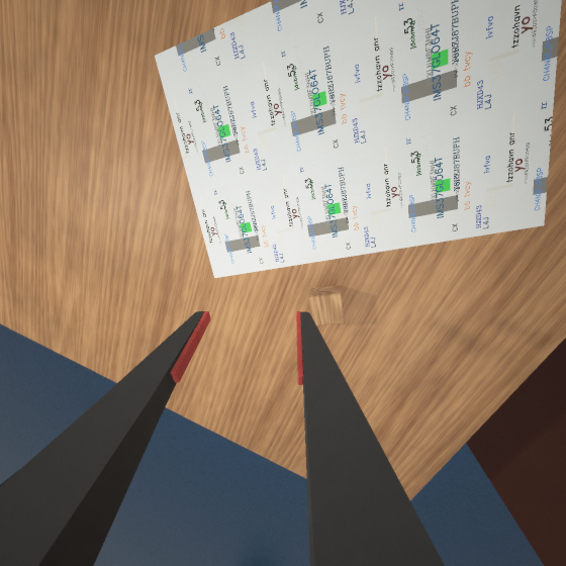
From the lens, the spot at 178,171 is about 22 centimeters away.
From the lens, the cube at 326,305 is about 19 centimeters away.
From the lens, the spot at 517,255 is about 18 centimeters away.
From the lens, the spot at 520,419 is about 41 centimeters away.
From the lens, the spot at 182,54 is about 19 centimeters away.
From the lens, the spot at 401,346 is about 22 centimeters away.
